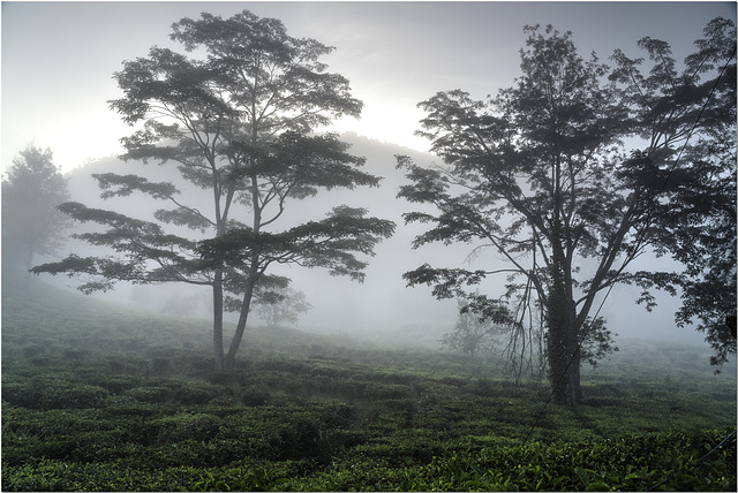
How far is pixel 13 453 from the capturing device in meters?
6.09

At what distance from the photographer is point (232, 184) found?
59.4 ft

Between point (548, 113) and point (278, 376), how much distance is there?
15.1 meters

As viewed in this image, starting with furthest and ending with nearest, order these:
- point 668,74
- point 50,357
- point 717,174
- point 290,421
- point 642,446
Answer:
point 50,357 > point 668,74 > point 717,174 > point 290,421 > point 642,446

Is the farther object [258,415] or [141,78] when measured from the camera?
[141,78]

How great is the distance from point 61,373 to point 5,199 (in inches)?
1665

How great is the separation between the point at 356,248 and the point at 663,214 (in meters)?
11.2

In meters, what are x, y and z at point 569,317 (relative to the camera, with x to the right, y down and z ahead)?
(7.37, 2.61, 13.11)

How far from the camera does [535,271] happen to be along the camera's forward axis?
48.0 ft

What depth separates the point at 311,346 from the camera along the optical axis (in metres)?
29.4

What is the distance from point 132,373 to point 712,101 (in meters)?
23.7

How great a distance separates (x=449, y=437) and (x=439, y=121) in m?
11.9

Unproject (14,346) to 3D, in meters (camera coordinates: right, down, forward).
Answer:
(-20.20, 5.68, 20.28)

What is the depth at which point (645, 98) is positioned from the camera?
13.5m

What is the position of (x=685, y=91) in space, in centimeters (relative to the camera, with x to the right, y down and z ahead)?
(1045, -512, 1176)

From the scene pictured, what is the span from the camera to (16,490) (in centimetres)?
504

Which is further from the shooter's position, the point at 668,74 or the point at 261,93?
the point at 261,93

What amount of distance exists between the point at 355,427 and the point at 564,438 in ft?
15.3

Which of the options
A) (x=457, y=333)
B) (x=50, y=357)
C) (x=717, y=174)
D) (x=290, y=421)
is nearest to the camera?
(x=290, y=421)

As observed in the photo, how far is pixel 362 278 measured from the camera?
19.5 metres

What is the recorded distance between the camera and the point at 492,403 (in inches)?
449

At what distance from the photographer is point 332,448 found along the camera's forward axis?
7.31 metres

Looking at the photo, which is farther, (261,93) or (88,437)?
(261,93)
